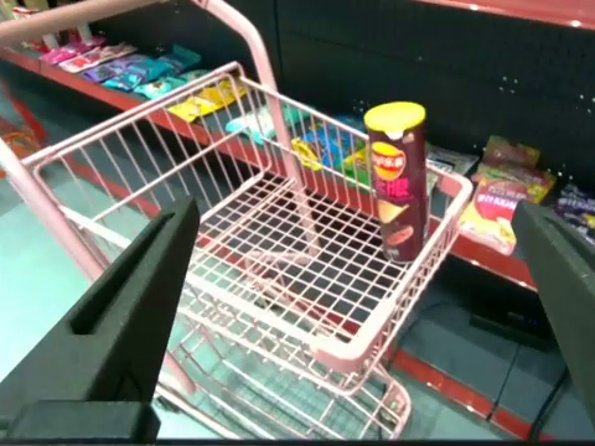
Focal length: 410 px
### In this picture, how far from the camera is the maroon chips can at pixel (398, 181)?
Approx. 46.9 cm.

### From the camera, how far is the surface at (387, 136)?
Approx. 43.9 cm.

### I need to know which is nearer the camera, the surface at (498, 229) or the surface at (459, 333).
The surface at (498, 229).

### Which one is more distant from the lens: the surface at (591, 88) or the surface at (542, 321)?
The surface at (542, 321).

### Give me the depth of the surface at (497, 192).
Approx. 72.5 cm.

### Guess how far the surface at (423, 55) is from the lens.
Approx. 85.6 cm.

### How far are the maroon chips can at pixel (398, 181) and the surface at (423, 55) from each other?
Approx. 52.4 cm.

